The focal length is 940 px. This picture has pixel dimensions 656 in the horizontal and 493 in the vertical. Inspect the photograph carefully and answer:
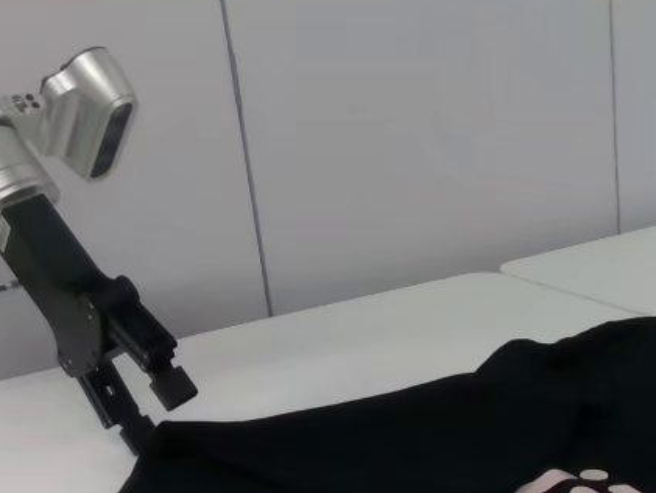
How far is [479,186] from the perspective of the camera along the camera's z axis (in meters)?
0.946

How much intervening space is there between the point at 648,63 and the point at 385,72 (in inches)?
11.66

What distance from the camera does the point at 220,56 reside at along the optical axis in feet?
2.770

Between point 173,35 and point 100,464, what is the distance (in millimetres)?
405

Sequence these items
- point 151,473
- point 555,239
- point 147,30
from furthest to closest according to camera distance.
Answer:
point 555,239, point 147,30, point 151,473

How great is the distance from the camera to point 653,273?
0.819 m

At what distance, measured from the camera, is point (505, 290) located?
824 mm

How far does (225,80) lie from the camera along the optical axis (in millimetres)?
850

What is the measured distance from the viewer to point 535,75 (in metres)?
0.941

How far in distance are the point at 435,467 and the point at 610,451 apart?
9.1 cm

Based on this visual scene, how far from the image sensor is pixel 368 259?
3.033ft

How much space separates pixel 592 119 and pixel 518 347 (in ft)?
1.412

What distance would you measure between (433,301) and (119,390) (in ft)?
1.079

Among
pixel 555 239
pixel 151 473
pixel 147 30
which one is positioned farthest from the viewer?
pixel 555 239

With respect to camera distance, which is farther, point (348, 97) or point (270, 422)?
point (348, 97)

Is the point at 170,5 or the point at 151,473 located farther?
the point at 170,5

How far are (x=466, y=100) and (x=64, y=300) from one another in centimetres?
50.5

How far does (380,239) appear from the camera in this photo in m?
0.924

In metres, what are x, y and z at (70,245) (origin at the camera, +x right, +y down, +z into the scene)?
(-0.145, 0.000, 0.552)

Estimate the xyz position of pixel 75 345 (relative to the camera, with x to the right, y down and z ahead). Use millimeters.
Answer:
(-143, 57, 553)

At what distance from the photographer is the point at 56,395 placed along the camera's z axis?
70.5cm

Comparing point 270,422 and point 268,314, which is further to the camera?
point 268,314

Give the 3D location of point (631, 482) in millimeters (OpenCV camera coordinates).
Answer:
(146, 113, 441)
